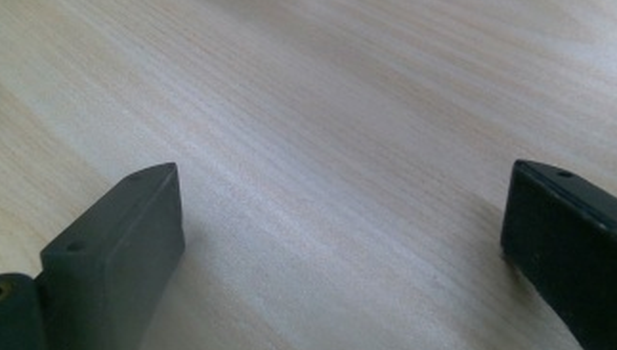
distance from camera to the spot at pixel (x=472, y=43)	5.1 inches
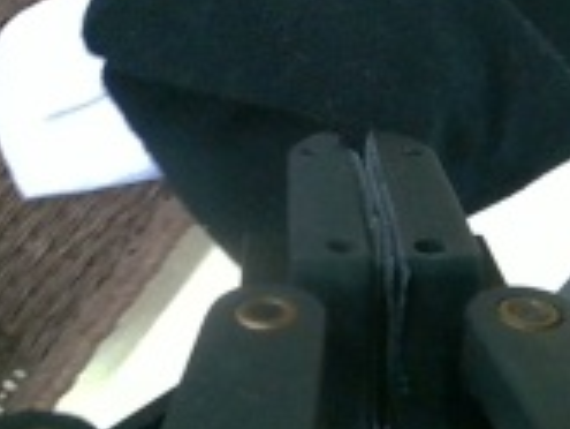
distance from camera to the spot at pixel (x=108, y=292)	15.0 inches
